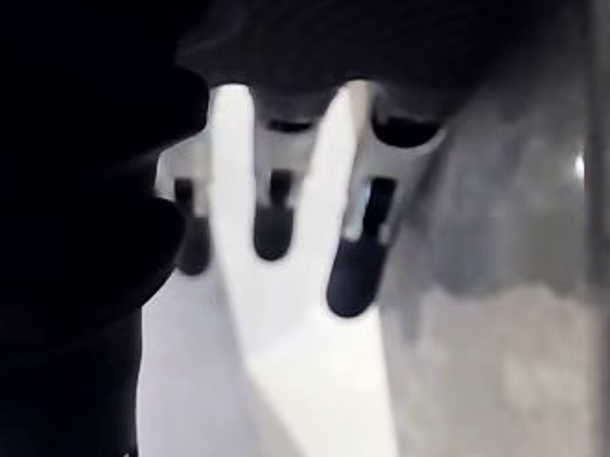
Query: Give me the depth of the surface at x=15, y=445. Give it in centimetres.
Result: 5.7 cm
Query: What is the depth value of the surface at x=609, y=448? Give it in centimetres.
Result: 9.9 cm
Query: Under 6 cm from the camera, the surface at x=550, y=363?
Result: No
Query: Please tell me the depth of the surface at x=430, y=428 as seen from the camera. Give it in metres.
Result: 0.162 m
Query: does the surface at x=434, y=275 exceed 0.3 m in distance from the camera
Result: No
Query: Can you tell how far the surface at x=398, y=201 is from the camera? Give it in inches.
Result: 5.3 in
